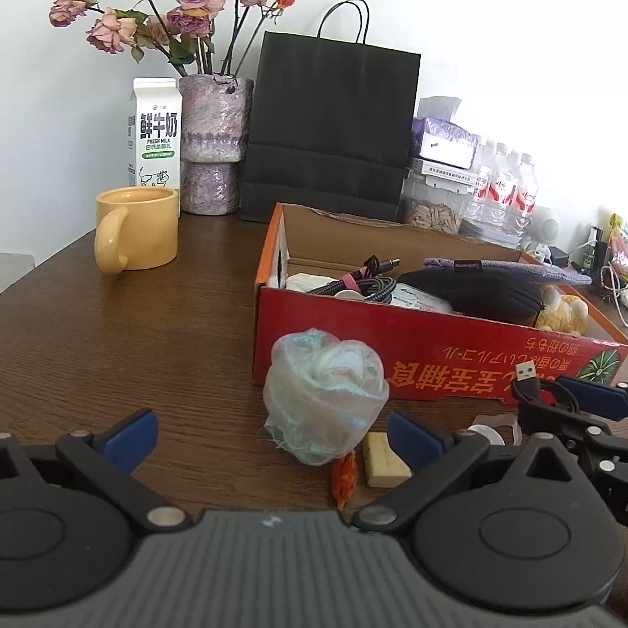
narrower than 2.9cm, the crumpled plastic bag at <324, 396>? Nope.
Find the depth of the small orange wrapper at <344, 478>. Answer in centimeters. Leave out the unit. 16.2
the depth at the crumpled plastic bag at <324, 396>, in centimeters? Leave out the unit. 15.7
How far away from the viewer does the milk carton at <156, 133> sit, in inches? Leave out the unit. 18.4
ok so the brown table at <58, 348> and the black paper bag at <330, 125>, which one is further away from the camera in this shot black paper bag
